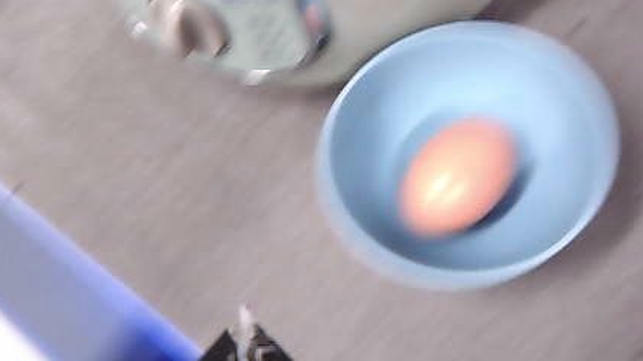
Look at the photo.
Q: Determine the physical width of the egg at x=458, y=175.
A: Measured across, the egg at x=458, y=175 comes to 4.3 centimeters.
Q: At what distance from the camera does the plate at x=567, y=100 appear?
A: The distance from the camera to the plate at x=567, y=100 is 30.5 centimeters.
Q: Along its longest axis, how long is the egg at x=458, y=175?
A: Tip to tip, the egg at x=458, y=175 measures about 6.3 centimeters.
